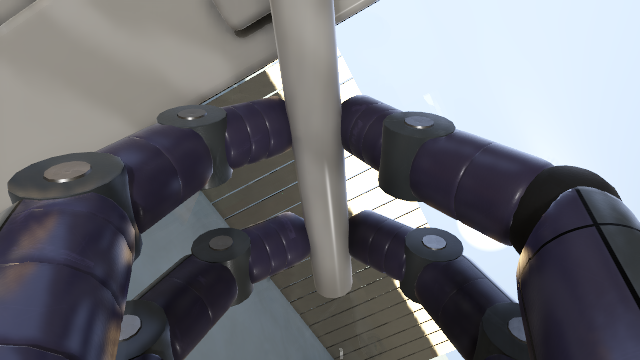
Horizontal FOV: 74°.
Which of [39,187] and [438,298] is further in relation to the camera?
[438,298]

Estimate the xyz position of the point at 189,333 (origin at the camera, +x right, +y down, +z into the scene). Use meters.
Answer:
(-0.036, 0.042, 0.116)

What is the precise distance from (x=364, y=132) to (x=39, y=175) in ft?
0.26

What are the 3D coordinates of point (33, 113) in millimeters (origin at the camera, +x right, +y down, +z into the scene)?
(-117, -27, 174)

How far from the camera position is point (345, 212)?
14.8 cm

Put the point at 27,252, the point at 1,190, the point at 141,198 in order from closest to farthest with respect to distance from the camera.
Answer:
the point at 27,252 < the point at 141,198 < the point at 1,190

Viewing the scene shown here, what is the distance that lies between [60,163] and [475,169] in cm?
9.0

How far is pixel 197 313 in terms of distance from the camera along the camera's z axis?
0.12 meters

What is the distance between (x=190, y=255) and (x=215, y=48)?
8.0cm

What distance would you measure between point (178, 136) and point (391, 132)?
2.14 inches

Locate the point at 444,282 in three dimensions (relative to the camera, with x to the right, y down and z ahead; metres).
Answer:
(0.037, 0.031, 0.127)

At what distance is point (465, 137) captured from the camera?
0.10 meters

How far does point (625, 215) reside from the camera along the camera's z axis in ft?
0.24

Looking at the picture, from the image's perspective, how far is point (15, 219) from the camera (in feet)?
0.23

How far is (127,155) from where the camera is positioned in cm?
9.5

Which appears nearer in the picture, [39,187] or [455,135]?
[39,187]

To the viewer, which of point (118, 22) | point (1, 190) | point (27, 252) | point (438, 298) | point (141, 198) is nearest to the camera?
point (27, 252)

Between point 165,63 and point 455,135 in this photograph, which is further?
point 165,63

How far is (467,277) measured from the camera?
0.13 metres

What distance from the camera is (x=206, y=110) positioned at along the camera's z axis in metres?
0.12

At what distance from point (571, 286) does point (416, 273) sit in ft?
0.26

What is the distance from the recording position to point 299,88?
0.400ft

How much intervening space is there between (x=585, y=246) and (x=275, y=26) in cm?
9.2
